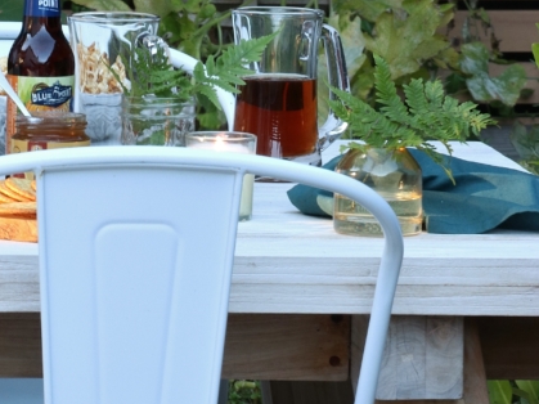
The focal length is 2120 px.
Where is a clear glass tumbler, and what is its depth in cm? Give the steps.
Position in the image: (104, 66)
Edges: (95, 143), (109, 12)
Size in the image = √((109 − 95)² + (143 − 12)²) = 132 px
Actual size ≈ 12.1 cm
Distance = focal length × actual size ÷ size in the image = 2120 × 12.1 ÷ 132 = 194.3 cm
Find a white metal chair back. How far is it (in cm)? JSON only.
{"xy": [133, 380], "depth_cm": 158.4}
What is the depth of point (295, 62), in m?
2.003
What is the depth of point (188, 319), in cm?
158.2
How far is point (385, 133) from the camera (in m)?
1.774
